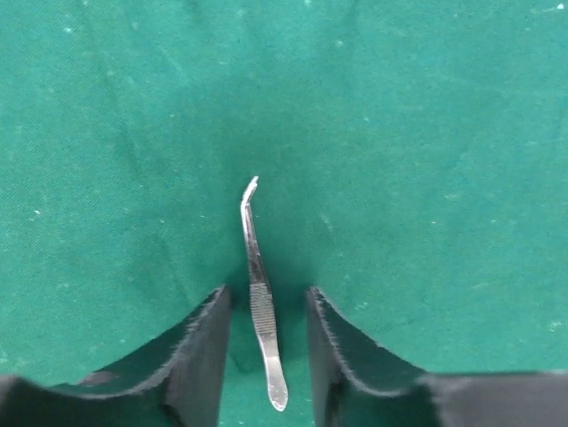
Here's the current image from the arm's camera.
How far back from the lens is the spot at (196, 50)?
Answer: Roughly 12.7 cm.
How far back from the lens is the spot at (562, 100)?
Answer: Roughly 13.9 cm.
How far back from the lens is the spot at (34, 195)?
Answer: Roughly 13.5 cm.
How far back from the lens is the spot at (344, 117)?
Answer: Roughly 13.5 cm.
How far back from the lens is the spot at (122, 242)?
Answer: Roughly 14.0 cm.
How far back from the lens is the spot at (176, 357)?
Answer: Roughly 8.1 cm.
